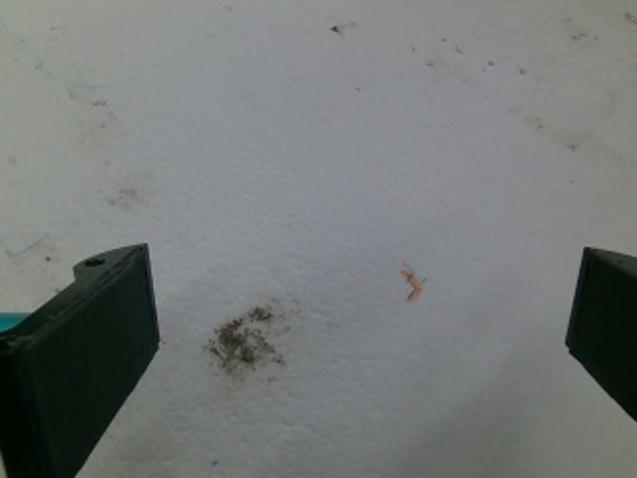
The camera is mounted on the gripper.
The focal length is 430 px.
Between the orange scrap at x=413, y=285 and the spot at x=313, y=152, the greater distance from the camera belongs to the spot at x=313, y=152.
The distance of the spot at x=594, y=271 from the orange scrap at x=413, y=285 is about 59mm.
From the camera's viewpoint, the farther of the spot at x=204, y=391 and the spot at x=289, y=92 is the spot at x=289, y=92.
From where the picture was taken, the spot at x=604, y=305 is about 86mm away.
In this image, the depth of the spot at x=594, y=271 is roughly 88mm.
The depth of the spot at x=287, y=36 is 208mm.
